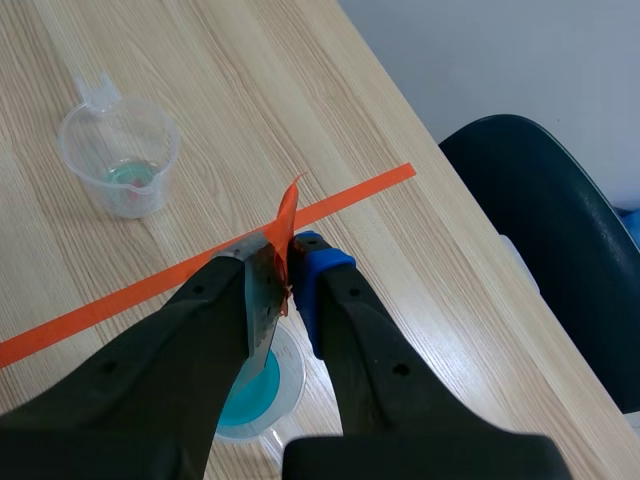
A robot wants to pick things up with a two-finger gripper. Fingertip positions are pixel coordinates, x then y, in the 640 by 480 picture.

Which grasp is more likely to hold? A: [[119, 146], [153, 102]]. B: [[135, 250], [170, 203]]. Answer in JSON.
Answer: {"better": "A", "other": "finger_hits_object"}

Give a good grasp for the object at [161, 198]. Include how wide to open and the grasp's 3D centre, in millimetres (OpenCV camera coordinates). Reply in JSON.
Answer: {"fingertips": [[50, 167], [89, 161]], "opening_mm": 30, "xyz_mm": [-220, -64, 335]}

